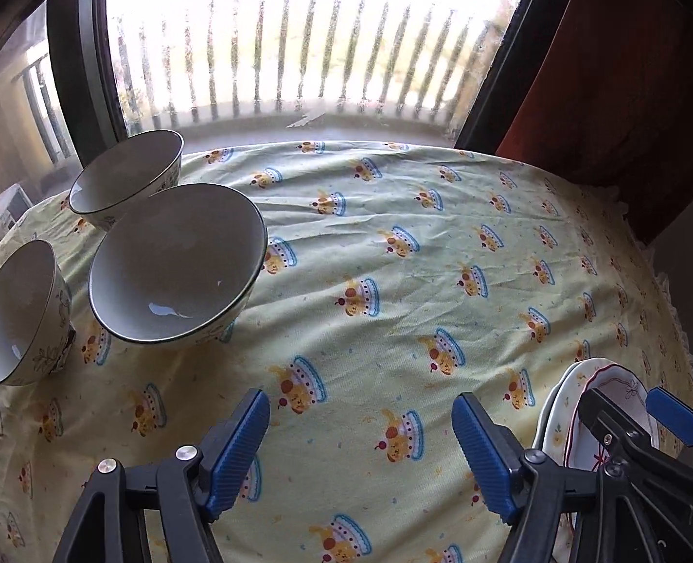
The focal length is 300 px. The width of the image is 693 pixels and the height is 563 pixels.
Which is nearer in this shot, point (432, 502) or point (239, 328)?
point (432, 502)

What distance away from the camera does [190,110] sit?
1544mm

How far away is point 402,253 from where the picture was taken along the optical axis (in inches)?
10.85

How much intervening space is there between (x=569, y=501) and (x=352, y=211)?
0.288m

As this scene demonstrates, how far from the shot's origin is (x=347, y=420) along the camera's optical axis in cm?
18.8

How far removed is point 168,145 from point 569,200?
0.618 m

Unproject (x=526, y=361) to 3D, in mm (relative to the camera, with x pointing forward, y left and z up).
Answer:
(231, -165, -70)

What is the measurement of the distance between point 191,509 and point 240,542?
140mm

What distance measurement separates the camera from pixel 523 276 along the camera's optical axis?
0.955 feet

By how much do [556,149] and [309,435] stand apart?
0.607 metres

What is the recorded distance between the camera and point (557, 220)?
0.374 metres

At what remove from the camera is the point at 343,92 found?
1.733 metres

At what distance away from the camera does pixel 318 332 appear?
222 millimetres

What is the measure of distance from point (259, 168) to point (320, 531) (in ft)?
1.147

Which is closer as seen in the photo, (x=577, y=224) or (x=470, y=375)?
(x=470, y=375)

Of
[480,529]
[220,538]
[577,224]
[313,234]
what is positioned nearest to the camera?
[220,538]

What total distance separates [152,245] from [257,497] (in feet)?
0.628

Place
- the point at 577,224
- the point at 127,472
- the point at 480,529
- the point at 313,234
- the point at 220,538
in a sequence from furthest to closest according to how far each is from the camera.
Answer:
the point at 577,224 → the point at 313,234 → the point at 480,529 → the point at 220,538 → the point at 127,472

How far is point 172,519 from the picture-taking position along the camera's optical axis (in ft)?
0.146

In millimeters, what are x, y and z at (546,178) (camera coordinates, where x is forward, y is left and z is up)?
(437, -361, 202)

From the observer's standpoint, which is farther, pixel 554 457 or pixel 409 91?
pixel 409 91

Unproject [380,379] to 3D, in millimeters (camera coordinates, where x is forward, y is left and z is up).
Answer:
(209, -25, -71)

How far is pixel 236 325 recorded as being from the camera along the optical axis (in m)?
0.214
